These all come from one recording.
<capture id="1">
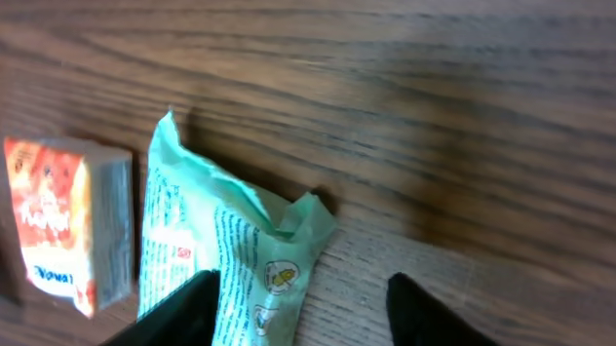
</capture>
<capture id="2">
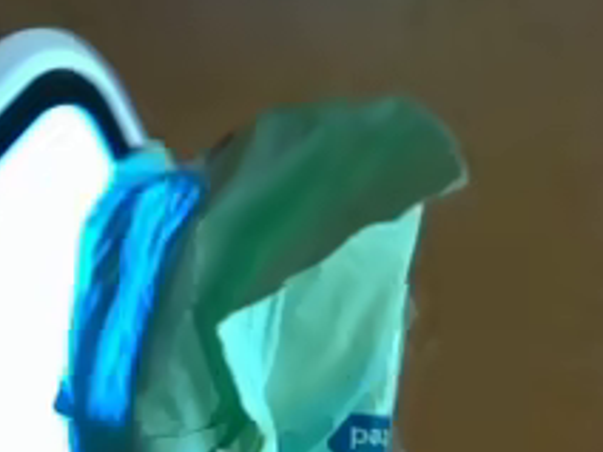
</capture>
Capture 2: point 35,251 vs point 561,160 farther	point 561,160
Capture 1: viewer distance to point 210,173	11 centimetres
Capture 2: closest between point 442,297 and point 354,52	point 354,52
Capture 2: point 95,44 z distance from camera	23 centimetres
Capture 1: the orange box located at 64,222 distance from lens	13 centimetres
